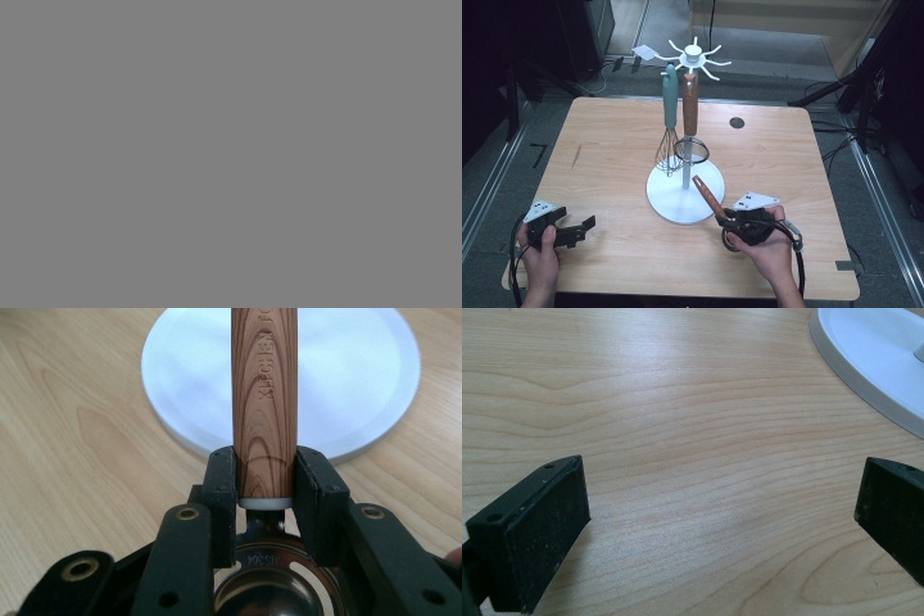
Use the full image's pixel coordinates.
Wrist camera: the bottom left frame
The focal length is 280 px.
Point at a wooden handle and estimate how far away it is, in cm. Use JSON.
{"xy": [263, 390], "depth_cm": 9.6}
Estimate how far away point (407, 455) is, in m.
0.177
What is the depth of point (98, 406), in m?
0.207
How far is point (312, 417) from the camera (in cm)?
18.2
